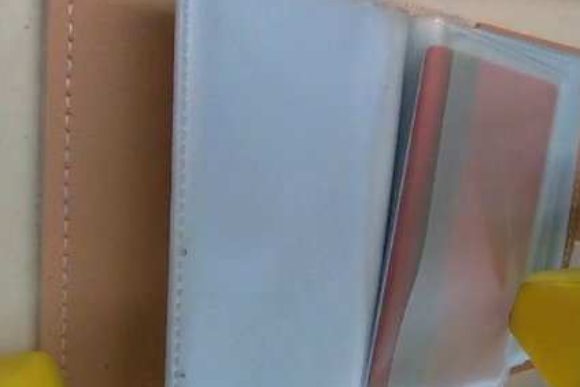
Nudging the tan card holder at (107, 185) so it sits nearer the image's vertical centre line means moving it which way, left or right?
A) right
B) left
A)
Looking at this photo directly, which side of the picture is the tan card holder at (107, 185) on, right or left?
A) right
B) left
B)
